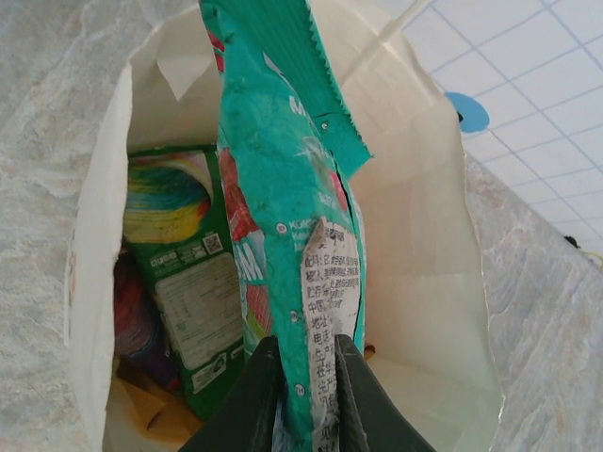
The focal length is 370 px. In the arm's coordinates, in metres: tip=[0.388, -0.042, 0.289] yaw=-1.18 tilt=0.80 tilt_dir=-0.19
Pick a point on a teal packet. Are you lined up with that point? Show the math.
Teal packet: pixel (283, 235)
Spot straight below the gripper: (188, 317)
Gap right in the image ~ -0.017 m (measured parallel to the ground, though from here the point appears right of the landing spot)
Gap up in the image ~ 0.027 m
Image right, in the arm's axes = (cos(yaw), sin(yaw)) = (cos(-1.18), sin(-1.18)) = (0.381, -0.925)
Image up, in the arm's axes = (-sin(yaw), cos(yaw)) = (0.925, 0.381)
Move = gap right * image right + gap up * image up = -0.017 * (0.381, -0.925) + 0.027 * (0.925, 0.381) = (0.018, 0.026) m
New position = tip + move = (0.388, -0.042) + (0.018, 0.026) = (0.406, -0.016) m
Length of the move = sqrt(0.018**2 + 0.026**2) = 0.032 m
Lined up (within 0.02 m)? 0.032 >= 0.02, so no
